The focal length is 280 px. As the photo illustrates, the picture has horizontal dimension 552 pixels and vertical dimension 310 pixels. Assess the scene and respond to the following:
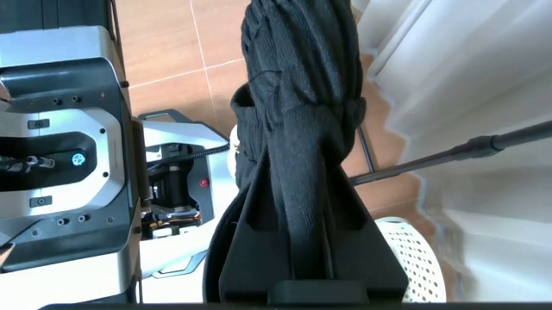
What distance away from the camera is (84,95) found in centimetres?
40.5

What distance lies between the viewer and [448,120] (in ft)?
3.301

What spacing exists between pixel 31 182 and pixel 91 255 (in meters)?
0.135

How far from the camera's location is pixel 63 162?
1.287 ft

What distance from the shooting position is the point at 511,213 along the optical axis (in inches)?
29.22

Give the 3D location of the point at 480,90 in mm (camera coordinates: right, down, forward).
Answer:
(616, -200, 814)

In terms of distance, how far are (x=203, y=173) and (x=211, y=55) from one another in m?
0.655

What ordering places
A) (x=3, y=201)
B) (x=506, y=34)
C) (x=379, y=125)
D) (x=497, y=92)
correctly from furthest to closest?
(x=379, y=125), (x=497, y=92), (x=506, y=34), (x=3, y=201)

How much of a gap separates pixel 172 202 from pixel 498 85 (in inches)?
44.21

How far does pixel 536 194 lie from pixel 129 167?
912 millimetres

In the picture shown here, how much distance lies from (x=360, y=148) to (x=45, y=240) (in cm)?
119.0

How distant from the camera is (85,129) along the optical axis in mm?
385

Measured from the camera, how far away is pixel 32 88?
395 mm

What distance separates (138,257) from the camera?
405mm

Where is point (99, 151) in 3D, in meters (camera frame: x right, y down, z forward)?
(-0.245, -0.009, 0.382)

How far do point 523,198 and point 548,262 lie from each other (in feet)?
0.545

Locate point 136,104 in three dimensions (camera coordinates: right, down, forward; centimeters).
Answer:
(-66.2, -25.4, 131.3)

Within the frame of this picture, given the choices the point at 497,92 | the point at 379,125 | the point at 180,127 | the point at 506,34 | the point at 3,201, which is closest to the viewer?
the point at 3,201

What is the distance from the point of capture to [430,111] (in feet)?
3.413

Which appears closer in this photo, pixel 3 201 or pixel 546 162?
pixel 3 201

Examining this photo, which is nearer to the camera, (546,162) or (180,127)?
(546,162)

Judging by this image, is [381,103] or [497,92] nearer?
[497,92]

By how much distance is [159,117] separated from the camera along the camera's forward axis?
110.7cm
